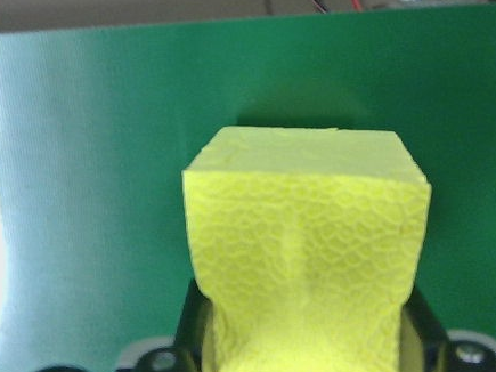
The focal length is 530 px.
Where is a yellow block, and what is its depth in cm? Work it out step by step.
Position in the image: (307, 217)
Endpoints: (192, 257), (417, 257)
Span in the image = 417 - 192 = 225 px
Actual span ≈ 5.8 cm
Distance = focal length * actual span / span in the image = 530 * 5.8 / 225 = 13.7 cm
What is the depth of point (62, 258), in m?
0.204
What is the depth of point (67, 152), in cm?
19.8
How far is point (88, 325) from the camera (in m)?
0.208
